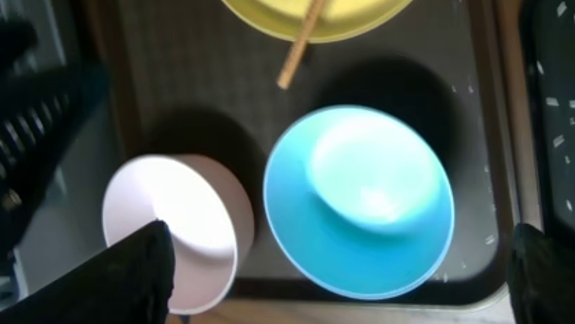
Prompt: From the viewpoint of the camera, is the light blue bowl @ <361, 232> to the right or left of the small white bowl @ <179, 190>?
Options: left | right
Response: right

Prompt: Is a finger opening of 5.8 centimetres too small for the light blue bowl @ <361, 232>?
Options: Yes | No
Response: Yes

